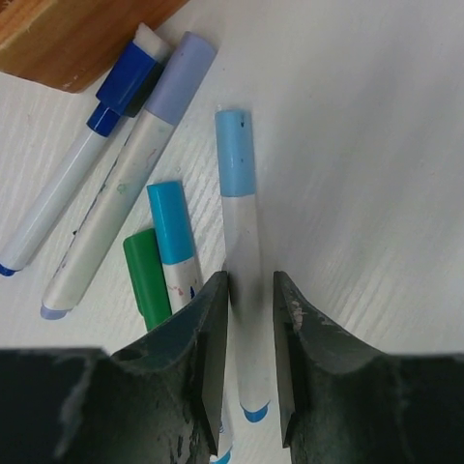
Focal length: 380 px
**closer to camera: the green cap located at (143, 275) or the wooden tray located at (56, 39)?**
wooden tray

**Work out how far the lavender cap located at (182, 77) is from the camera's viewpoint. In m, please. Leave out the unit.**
0.130

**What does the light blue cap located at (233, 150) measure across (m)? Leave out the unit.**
0.013

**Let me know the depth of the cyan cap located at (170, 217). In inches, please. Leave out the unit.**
5.5

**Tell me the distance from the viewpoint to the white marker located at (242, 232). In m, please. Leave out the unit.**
0.141

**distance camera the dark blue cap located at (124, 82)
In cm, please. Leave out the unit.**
12.8

